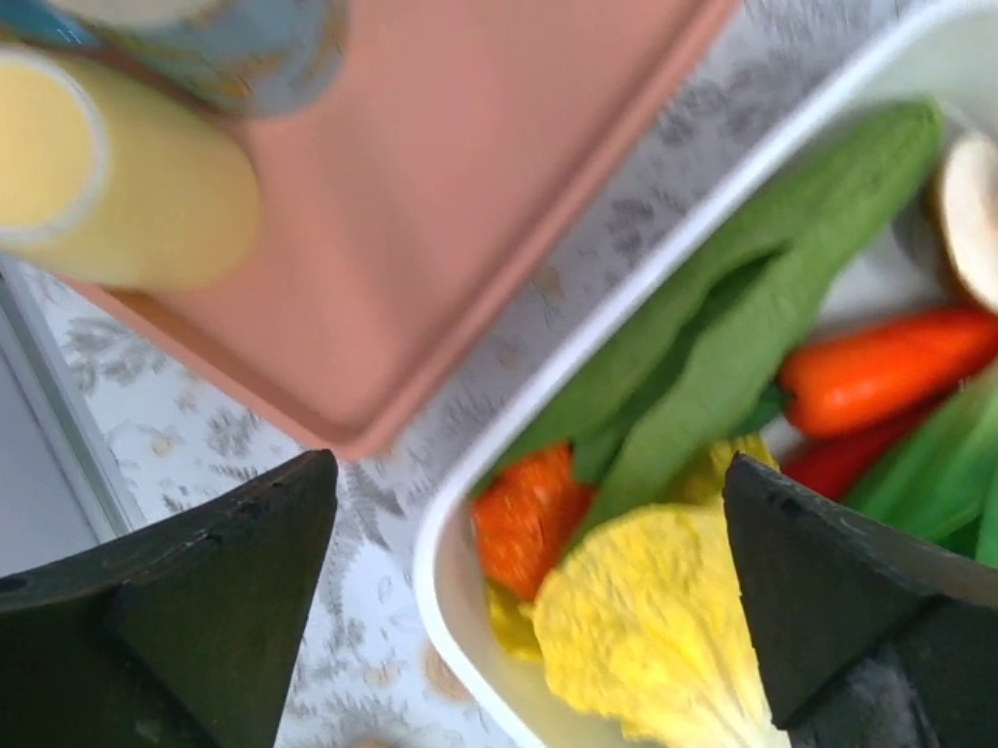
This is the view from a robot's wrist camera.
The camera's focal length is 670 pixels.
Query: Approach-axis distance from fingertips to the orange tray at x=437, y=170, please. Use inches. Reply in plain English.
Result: The forward distance from the fingertips along the tool axis to the orange tray at x=437, y=170 is 7.4 inches.
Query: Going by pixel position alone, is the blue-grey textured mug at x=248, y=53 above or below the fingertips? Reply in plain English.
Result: The blue-grey textured mug at x=248, y=53 appears above the fingertips in the image.
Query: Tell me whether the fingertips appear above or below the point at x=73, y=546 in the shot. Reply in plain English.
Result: The fingertips appear above the point at x=73, y=546 in the shot.
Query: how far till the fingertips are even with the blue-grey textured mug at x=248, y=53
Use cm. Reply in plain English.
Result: In the pointing direction, the distance still to close between the jaws and the blue-grey textured mug at x=248, y=53 is 15.2 centimetres.
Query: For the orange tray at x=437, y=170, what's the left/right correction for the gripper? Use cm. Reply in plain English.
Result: The horizontal offset in the image from the tool tip to the orange tray at x=437, y=170 is 4.3 centimetres to the left.
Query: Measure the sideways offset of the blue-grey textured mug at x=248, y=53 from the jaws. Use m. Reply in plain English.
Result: Measured left/right from the fingertips, the blue-grey textured mug at x=248, y=53 sits 0.097 metres to the left.
